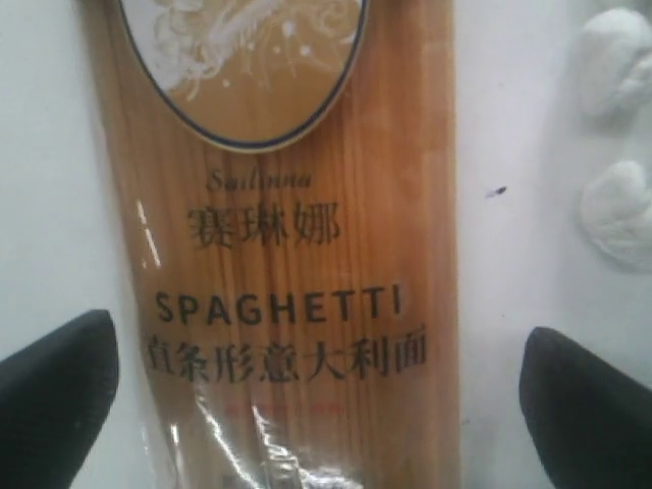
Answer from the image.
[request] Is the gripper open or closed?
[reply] The gripper is open, with its two dark fingers well apart.
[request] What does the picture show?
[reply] It shows a close view of a packet of Sailinna spaghetti on a white surface, between two dark gripper fingers.
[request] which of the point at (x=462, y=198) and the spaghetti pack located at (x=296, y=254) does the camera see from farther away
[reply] The point at (x=462, y=198).
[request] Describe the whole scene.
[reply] A clear-wrapped pack of spaghetti lies on a white surface, with English and Chinese lettering and part of an oval picture on its front. Two dark gripper fingers come in at the lower left and lower right. Two lumpy white objects sit at the right edge, and there is a small dark mark on the surface near the pack.
